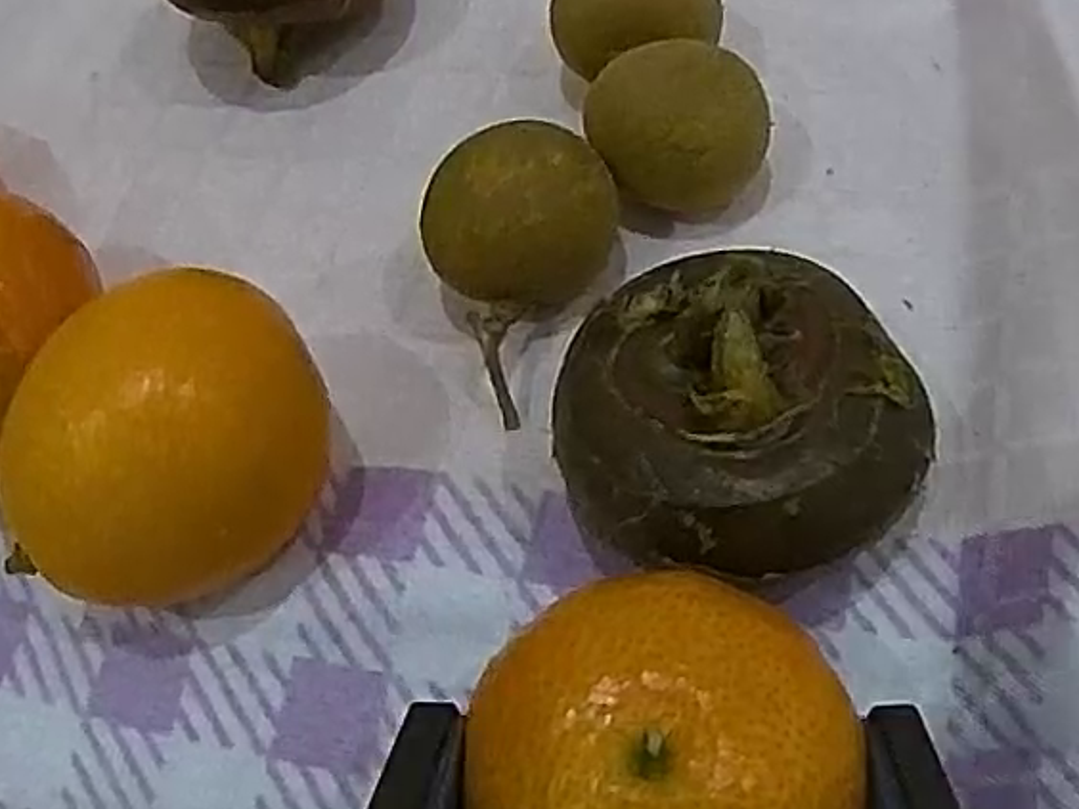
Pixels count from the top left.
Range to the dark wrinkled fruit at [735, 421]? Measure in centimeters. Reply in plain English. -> About 12.2 centimeters.
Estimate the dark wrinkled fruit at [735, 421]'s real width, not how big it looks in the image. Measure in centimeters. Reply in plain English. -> The dark wrinkled fruit at [735, 421]: about 4.1 centimeters.
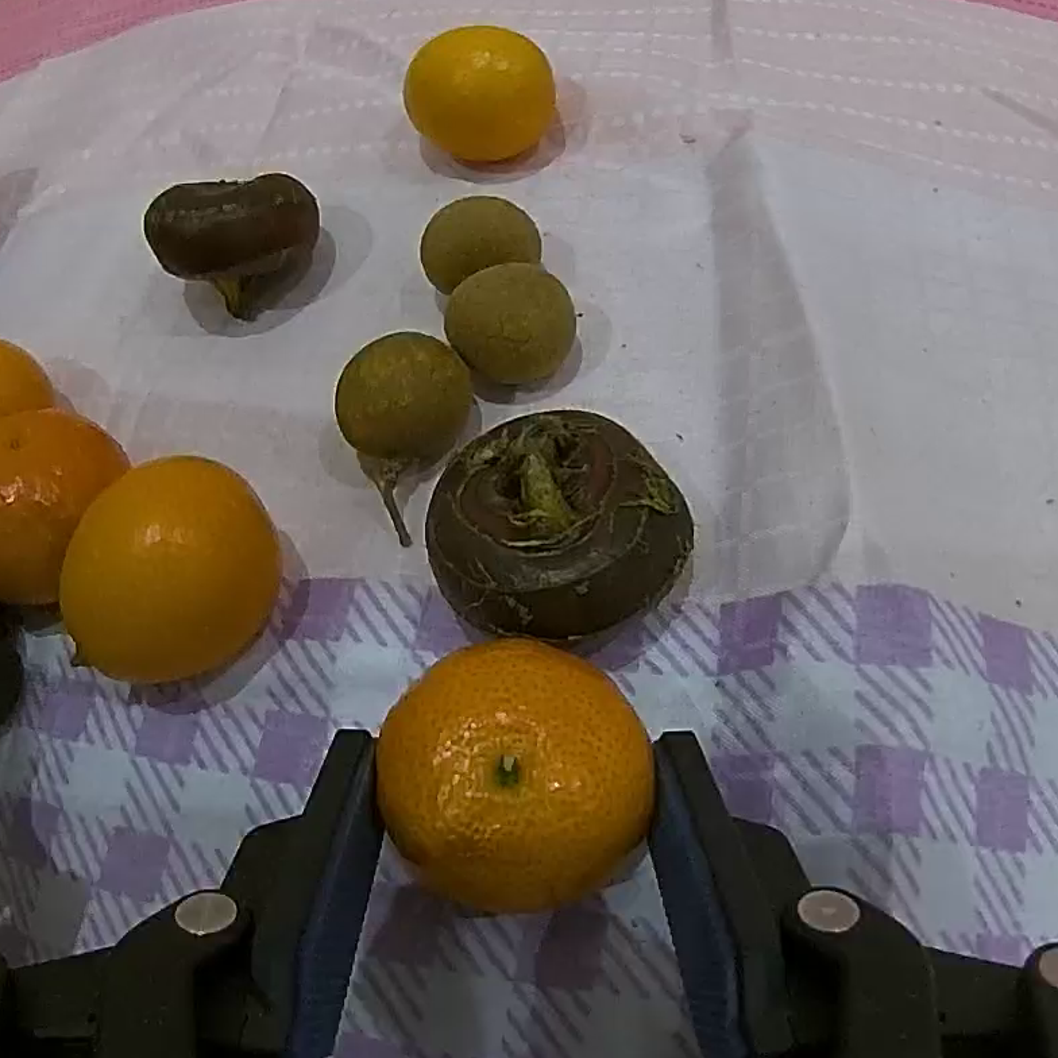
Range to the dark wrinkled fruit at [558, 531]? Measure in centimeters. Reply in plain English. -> About 12.4 centimeters.
